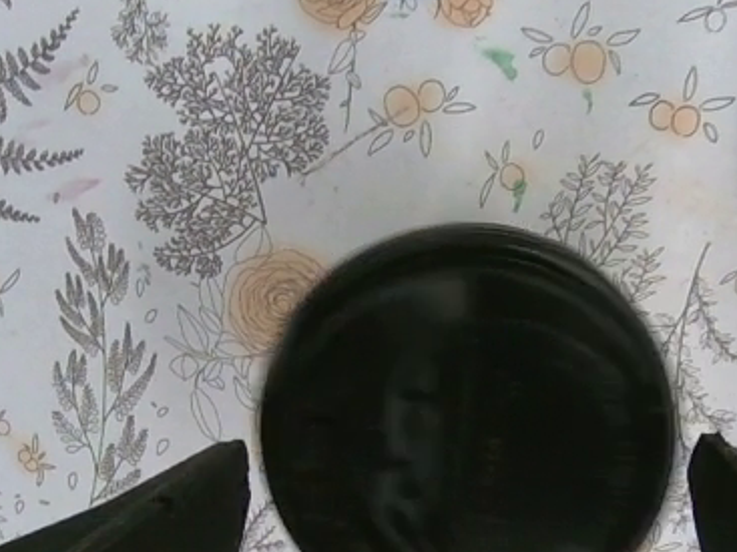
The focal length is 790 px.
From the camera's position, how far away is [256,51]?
10.49 inches

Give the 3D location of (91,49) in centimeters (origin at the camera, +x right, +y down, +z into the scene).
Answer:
(-8.7, -7.2, 27.4)

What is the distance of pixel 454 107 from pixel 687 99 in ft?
0.246

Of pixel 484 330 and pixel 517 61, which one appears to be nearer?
pixel 484 330

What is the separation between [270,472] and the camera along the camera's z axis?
0.522 ft

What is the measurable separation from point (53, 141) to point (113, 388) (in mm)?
85

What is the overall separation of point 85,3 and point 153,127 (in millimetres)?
42

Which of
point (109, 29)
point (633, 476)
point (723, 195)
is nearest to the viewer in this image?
point (633, 476)

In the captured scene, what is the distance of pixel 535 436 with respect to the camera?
0.482ft

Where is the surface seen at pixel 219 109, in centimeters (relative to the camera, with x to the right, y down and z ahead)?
(-4.7, -5.3, 27.1)

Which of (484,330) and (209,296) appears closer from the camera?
(484,330)

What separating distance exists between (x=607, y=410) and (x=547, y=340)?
0.059ft

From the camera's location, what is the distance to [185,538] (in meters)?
0.119

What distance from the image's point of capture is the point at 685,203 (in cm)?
25.2

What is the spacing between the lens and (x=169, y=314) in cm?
28.3

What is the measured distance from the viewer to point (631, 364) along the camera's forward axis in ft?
0.480

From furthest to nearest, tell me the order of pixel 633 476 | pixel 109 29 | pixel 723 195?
pixel 109 29
pixel 723 195
pixel 633 476

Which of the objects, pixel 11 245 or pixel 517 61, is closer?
pixel 517 61

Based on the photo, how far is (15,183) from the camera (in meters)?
0.284

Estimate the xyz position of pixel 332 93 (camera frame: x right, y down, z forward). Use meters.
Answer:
(-0.011, -0.058, 0.265)

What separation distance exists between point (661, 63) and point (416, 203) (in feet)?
0.296

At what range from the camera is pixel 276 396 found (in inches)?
6.26

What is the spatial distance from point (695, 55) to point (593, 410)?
0.497 ft
